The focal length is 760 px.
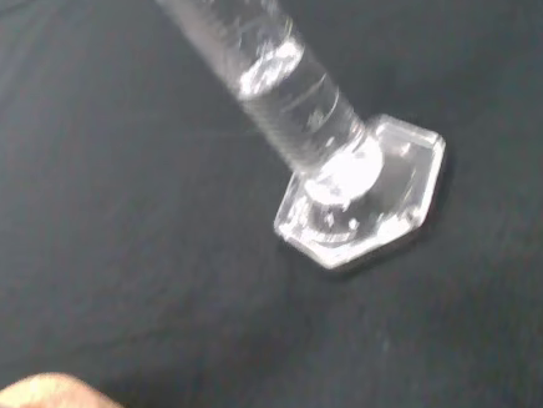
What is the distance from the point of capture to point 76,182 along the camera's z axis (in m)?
0.37

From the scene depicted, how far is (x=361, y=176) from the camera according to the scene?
0.25 meters

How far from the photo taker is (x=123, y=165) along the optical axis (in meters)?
0.36

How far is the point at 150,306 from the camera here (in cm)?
28.2

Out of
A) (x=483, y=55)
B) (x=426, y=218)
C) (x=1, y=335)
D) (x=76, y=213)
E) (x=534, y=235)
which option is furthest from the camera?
(x=76, y=213)

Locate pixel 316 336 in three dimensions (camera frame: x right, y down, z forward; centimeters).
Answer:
(1.4, 4.0, 23.1)

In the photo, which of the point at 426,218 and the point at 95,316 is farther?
the point at 95,316

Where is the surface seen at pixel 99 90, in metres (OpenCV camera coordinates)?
(-0.096, -0.063, 0.421)

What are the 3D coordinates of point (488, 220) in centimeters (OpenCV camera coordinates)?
(6.4, 0.5, 22.5)

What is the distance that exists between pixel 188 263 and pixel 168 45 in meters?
0.17

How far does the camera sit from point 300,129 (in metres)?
0.23

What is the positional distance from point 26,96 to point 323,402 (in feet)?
1.08

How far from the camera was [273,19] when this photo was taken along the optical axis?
209 mm

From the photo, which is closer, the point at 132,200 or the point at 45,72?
the point at 132,200

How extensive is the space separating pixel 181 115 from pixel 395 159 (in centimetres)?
13.6

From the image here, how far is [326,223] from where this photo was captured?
0.823 ft

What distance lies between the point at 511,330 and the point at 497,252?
0.083ft

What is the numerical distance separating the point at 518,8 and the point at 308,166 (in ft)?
0.34

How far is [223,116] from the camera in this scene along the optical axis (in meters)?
0.34

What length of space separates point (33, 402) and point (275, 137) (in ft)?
0.36

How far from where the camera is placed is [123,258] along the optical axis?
30.9cm

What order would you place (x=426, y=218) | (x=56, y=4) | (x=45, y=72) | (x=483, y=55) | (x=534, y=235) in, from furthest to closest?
(x=56, y=4) > (x=45, y=72) > (x=483, y=55) > (x=426, y=218) > (x=534, y=235)

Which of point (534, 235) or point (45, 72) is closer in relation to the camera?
point (534, 235)
